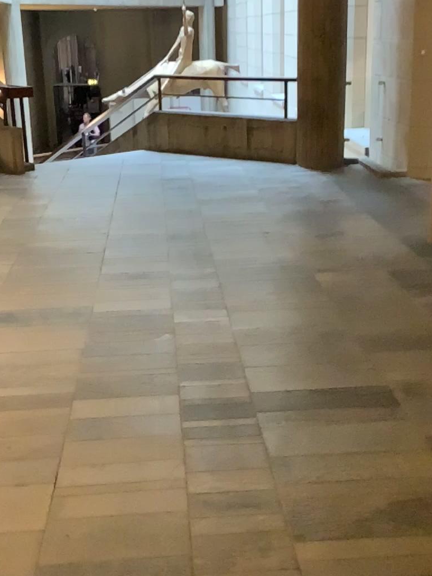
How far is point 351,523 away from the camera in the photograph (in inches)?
110

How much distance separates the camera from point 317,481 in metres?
3.08

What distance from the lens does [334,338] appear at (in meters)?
4.45

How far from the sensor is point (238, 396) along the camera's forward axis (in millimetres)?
3800

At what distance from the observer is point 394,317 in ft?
15.4

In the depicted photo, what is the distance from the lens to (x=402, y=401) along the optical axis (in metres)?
3.72

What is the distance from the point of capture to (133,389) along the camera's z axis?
12.8 ft

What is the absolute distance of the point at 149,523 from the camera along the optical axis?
9.29 feet

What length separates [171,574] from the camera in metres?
2.56
